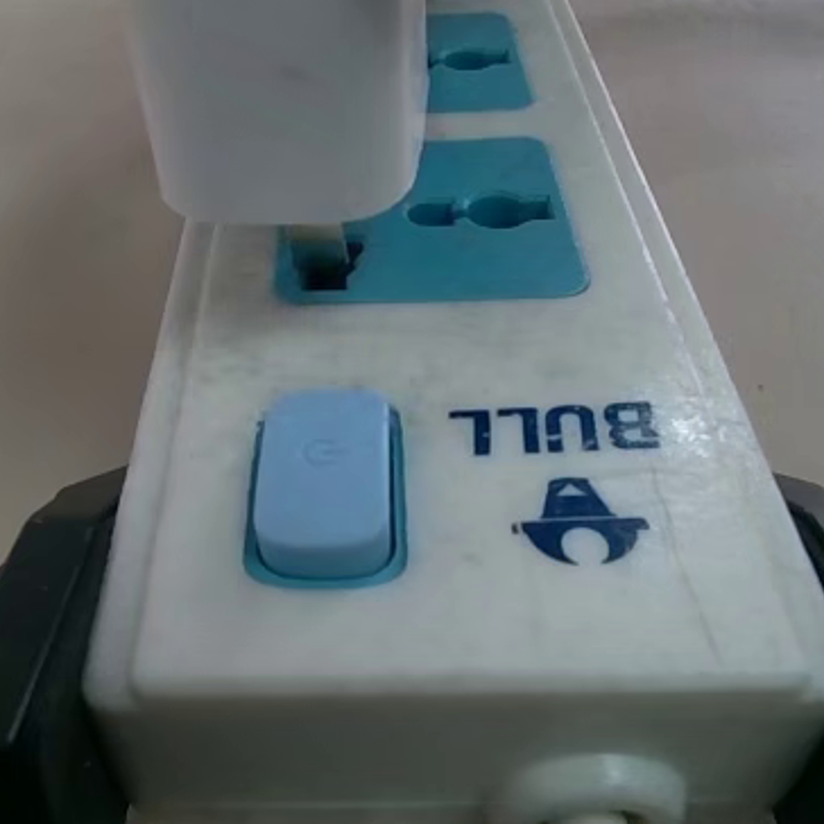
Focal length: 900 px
[INFO] breadth of the pale blue rocker switch: 11 millimetres
[INFO] foreground pick, the charger vs the blue panel: The charger
